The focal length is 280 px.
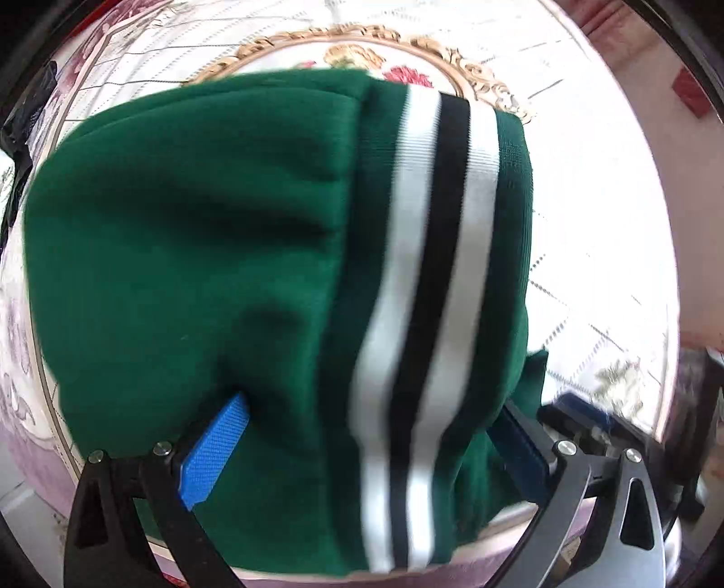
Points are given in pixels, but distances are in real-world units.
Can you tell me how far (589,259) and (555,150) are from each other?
103 mm

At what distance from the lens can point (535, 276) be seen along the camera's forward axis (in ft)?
0.588

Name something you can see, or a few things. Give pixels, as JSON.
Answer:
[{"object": "bed", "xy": [602, 235]}, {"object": "green garment", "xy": [204, 235]}]

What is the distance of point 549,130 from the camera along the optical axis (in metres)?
0.175

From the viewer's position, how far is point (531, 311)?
18.0 centimetres

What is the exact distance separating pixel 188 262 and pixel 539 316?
8.58 inches

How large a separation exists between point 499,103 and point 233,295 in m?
0.247

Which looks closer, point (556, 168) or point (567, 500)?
point (567, 500)

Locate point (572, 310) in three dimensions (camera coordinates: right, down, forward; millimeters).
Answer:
(170, 2, 183)

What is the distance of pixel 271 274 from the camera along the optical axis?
0.082m

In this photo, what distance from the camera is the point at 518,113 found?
171mm

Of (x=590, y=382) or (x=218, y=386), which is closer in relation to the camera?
(x=218, y=386)

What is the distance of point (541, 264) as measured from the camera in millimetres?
179

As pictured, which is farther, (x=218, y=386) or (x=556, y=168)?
(x=556, y=168)

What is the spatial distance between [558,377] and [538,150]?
192mm

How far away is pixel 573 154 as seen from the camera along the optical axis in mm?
178

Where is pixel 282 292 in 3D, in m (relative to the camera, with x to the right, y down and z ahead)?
(-0.025, -0.004, 0.081)

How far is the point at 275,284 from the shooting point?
3.20 inches
